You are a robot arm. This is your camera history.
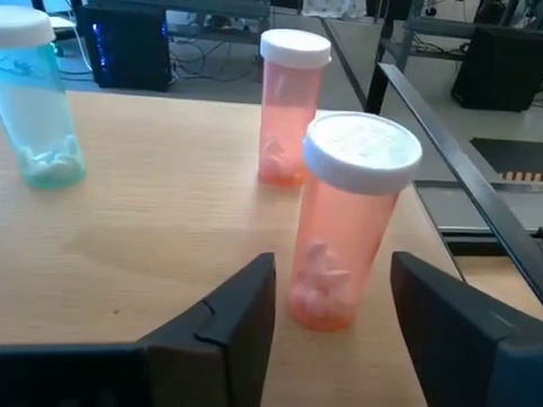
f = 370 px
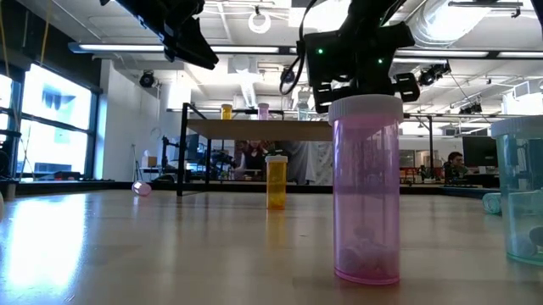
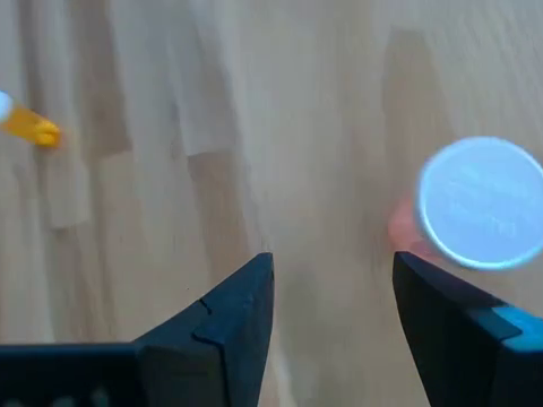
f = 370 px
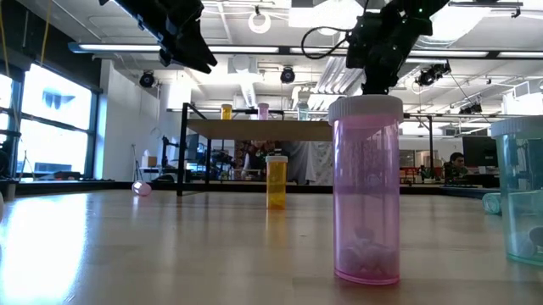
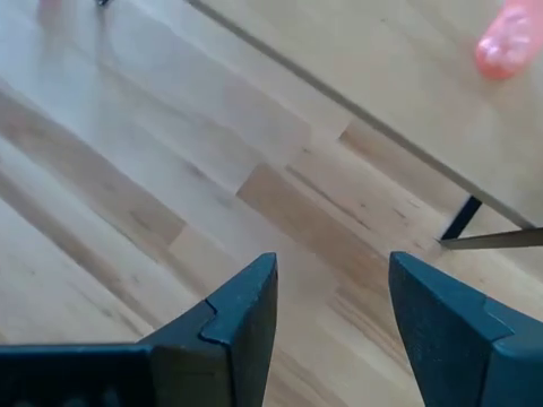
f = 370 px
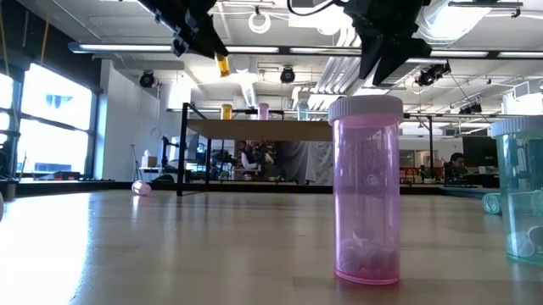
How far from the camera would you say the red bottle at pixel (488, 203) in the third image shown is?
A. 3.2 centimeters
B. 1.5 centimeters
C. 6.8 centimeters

C.

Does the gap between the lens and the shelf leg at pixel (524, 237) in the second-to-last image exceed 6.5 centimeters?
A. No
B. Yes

B.

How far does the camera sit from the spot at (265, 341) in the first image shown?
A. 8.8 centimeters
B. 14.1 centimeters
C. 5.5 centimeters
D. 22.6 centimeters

A.

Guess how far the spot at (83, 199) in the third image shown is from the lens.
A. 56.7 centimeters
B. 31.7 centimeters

B.

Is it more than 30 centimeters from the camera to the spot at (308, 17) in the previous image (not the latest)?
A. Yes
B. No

B.

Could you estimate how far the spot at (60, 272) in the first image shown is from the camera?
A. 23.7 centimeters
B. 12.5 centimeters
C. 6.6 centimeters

B.

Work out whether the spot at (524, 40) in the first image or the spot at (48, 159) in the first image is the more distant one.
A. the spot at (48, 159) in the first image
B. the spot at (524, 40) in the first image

B.

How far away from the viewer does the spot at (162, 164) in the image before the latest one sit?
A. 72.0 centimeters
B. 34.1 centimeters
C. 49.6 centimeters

B.

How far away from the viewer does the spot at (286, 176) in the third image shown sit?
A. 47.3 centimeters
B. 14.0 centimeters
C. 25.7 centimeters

B.

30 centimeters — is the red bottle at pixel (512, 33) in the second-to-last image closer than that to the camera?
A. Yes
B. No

A.

